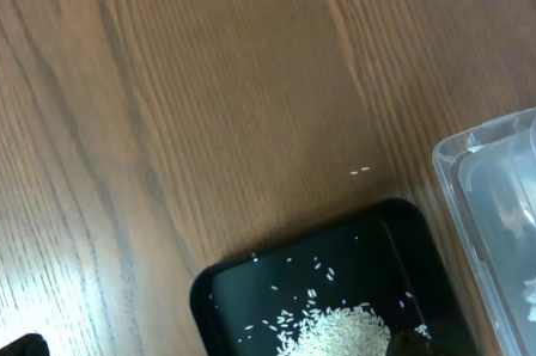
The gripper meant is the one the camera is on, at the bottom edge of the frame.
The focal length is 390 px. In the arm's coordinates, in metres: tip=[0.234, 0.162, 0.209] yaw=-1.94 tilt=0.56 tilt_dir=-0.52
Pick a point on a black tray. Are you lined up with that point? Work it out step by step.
Black tray: at (375, 245)
Going straight down, the gripper lands at: (188, 285)
Gap right in the image ~ 0.153 m
Gap up in the image ~ 0.034 m
Image right, in the arm's axes = (cos(yaw), sin(yaw)) = (cos(-1.94), sin(-1.94)) = (-0.361, -0.933)
Image up, in the arm's axes = (-sin(yaw), cos(yaw)) = (0.933, -0.361)
Move = gap right * image right + gap up * image up = 0.153 * (-0.361, -0.933) + 0.034 * (0.933, -0.361) = (-0.024, -0.155) m
Goal = tip + move = (0.234, 0.162) + (-0.024, -0.155) = (0.210, 0.007) m
Distance to move = sqrt((-0.024)**2 + (-0.155)**2) = 0.157 m
Lined up (within 0.02 m)? 0.157 >= 0.02, so no
